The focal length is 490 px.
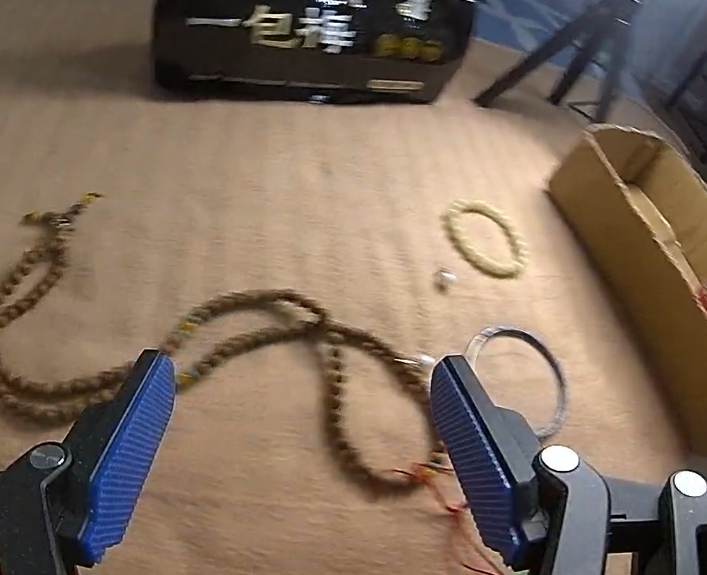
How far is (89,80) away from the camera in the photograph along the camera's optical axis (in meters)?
0.276

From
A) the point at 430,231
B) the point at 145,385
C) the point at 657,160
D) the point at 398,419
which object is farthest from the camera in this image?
the point at 657,160

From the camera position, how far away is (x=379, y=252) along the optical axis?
0.917 feet

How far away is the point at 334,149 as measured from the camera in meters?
0.317

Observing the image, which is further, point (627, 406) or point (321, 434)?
point (627, 406)

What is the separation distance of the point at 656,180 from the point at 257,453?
45.2 centimetres

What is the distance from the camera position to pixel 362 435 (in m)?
0.217

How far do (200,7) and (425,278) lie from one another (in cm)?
21.2

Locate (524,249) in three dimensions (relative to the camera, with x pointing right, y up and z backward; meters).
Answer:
(0.118, 0.024, -0.321)

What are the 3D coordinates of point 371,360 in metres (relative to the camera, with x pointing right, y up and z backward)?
(0.009, -0.036, -0.240)

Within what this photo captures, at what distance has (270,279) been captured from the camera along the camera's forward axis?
24.6cm

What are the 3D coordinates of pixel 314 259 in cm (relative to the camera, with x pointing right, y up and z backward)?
(-2.1, 1.5, -26.2)

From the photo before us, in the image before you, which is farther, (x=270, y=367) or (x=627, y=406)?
(x=627, y=406)

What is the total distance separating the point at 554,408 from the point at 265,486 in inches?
6.62

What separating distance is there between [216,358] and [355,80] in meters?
0.230

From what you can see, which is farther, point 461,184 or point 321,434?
point 461,184

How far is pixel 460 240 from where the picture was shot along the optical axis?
0.303 metres

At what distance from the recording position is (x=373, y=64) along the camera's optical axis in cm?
32.5

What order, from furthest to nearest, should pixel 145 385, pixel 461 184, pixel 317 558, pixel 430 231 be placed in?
pixel 461 184, pixel 430 231, pixel 317 558, pixel 145 385

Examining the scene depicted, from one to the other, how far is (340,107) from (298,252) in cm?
14.4

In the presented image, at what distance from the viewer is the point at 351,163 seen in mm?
315

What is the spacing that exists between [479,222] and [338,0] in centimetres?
17.9

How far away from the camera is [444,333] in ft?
0.866
